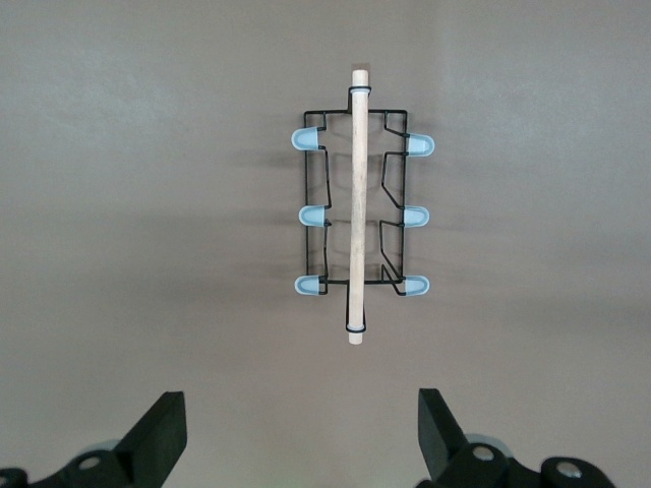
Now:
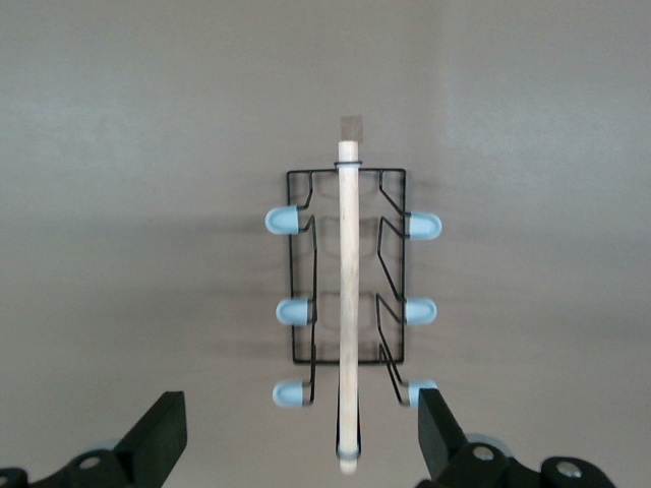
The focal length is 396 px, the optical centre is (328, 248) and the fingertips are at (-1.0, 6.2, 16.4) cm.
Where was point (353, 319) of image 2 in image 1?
[361, 216]
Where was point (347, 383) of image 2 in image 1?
[356, 269]
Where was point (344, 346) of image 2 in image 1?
[354, 239]
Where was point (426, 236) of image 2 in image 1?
[422, 153]
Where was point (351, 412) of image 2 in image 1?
[358, 294]
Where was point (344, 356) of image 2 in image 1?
[353, 248]
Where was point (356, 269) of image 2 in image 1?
[365, 175]
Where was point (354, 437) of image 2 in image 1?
[360, 316]
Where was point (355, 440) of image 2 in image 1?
[361, 319]
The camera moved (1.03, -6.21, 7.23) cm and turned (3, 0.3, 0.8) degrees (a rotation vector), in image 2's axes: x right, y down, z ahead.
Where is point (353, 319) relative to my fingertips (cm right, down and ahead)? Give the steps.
Match in image 1: (361, 216)
Lens distortion: small
Corrected for the turn = (361, 216) rotated by (-3, -0.3, -0.8) degrees = (359, 236)
Shift in y = 236 − 319 = -83 px
Pixels from centre = 236 − 248 = -12 px
Depth = (focal length × move down − pixels from centre × move ahead) / shift = (396 × (-6.21) − (-12) × 7.23) / (-83) = (-2459.16 − (-86.76)) / (-83) = -2372.4 / (-83) = 28.6 cm
Right of the camera = (x − centre x) × depth / focal length = (353 − 328) × 28.6 / 396 = 1.8 cm
Down from the camera = (y − centre y) × depth / focal length = (319 − 248) × 28.6 / 396 = 5.1 cm
Offset = (right, down, depth) − fingertips = (1.8, 5.1, 28.6) − (-1.0, 6.2, 16.4) = (2.8, -1.1, 12.2) cm
Between the fingers? no
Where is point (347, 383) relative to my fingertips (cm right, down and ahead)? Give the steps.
Match in image 1: (356, 269)
Lens distortion: small
Corrected for the turn = (356, 269) rotated by (-3, -0.3, -0.8) degrees = (354, 289)
Shift in y = 289 − 383 = -94 px
Pixels from centre = 289 − 248 = 41 px
Depth = (focal length × move down − pixels from centre × move ahead) / shift = (396 × (-6.21) − 41 × 7.23) / (-94) = (-2459.16 − 296.43) / (-94) = -2755.59 / (-94) = 29.3 cm
Right of the camera = (x − centre x) × depth / focal length = (347 − 328) × 29.3 / 396 = 1.4 cm
Down from the camera = (y − centre y) × depth / focal length = (383 − 248) × 29.3 / 396 = 10.0 cm
Offset = (right, down, depth) − fingertips = (1.4, 10.0, 29.3) − (-1.0, 6.2, 16.4) = (2.4, 3.8, 12.9) cm
Between the fingers? no
